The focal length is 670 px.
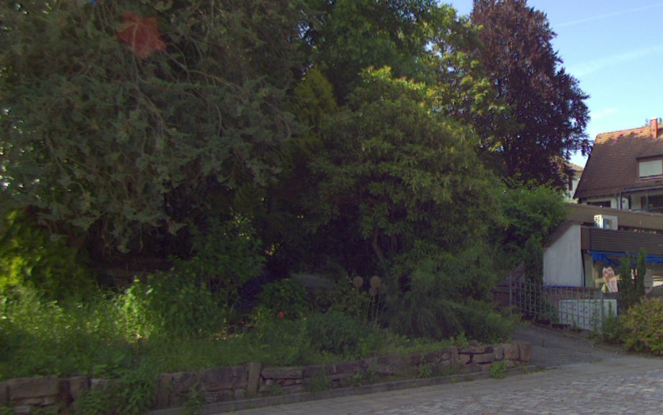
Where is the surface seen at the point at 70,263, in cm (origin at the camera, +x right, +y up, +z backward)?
(-345, -75, -956)

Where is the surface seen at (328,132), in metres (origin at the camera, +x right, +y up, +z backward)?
(-0.01, 1.15, -11.09)

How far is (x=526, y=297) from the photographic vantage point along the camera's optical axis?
15677 millimetres

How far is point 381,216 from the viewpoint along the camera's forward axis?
10560 mm

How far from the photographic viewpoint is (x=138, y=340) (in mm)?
7966

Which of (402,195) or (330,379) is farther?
(402,195)

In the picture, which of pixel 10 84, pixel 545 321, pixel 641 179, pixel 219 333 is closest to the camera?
pixel 10 84

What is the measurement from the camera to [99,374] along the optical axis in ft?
23.5

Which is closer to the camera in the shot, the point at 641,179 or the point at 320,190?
the point at 320,190

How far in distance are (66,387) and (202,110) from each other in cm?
352

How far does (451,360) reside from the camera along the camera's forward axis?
30.7ft

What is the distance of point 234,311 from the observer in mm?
10356

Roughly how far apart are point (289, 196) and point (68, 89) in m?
5.48

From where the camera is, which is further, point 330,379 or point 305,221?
point 305,221

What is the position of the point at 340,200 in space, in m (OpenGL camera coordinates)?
(0.17, 0.11, -10.92)

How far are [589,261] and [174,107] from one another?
51.0 feet

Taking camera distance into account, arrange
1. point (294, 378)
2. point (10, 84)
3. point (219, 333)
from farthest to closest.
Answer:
point (219, 333) > point (294, 378) > point (10, 84)

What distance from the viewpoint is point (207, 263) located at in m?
9.25

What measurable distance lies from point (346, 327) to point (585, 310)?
26.3 feet

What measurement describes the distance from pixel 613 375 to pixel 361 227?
447 centimetres

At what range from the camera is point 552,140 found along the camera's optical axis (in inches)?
1929

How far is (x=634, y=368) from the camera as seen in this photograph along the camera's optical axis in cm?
1025

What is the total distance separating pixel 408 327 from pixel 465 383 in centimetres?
157
